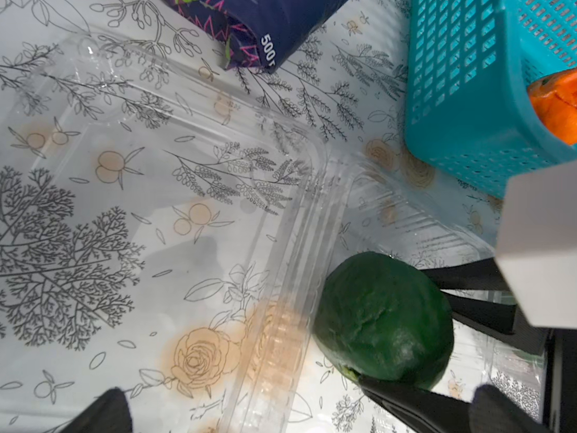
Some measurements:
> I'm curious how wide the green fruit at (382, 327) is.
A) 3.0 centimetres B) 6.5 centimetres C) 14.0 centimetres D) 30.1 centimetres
B
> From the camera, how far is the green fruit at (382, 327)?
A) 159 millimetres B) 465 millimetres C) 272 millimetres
A
